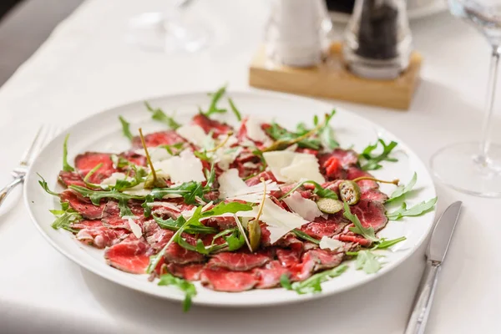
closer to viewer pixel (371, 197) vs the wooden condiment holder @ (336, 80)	pixel (371, 197)
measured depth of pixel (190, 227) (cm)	63.7
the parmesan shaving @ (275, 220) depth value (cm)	64.1
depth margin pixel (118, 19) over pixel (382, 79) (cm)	18.0
